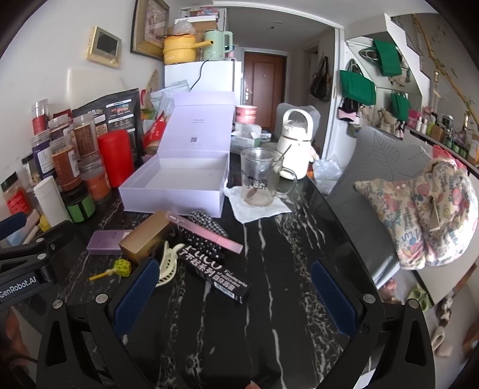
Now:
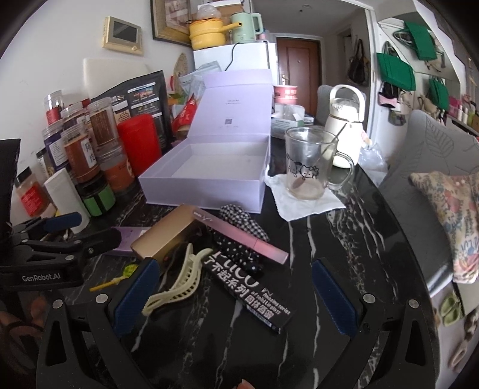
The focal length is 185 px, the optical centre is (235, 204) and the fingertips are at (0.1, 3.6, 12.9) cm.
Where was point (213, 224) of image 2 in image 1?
[185, 224]
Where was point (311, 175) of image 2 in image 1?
[261, 187]
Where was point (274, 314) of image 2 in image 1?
[235, 287]
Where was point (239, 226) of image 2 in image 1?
[204, 227]
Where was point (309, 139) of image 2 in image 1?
[261, 157]
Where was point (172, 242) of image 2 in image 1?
[152, 240]
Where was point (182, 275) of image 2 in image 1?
[163, 264]
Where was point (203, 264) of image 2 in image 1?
[178, 255]
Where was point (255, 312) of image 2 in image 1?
[221, 287]
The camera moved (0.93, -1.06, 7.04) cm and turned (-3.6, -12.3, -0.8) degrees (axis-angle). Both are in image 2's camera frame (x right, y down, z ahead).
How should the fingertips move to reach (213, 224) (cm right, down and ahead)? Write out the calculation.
Match in image 1: (185, 224)
Lens distortion: too large to triangulate
Depth by eye ≈ 22.2 cm
Right of the camera = (x − centre x) × depth ÷ focal length = (213 − 235) × 22.2 ÷ 185 = -2.6 cm
Down from the camera = (y − centre y) × depth ÷ focal length = (224 − 204) × 22.2 ÷ 185 = 2.4 cm
From the fingertips = (right, down, depth) − fingertips = (-2.6, 2.4, 22.2) − (0.1, 3.6, 12.9) = (-2.7, -1.2, 9.3) cm
If I closed now, would that point be between the fingertips? no
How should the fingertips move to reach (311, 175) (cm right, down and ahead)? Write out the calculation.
Match in image 1: (261, 187)
Lens distortion: small
Corrected for the turn = (261, 187) rotated by (3.6, 12.3, 0.8) degrees = (304, 175)
Disparity in x = 304 − 311 = -7 px, too small to triangulate
Depth by eye ≈ 26.1 cm
Right of the camera ≈ 11.5 cm
Down from the camera ≈ -4.4 cm
From the fingertips = (right, down, depth) − fingertips = (11.5, -4.4, 26.1) − (0.1, 3.6, 12.9) = (11.4, -8.0, 13.2) cm
If I closed now, would that point be between the fingertips? no
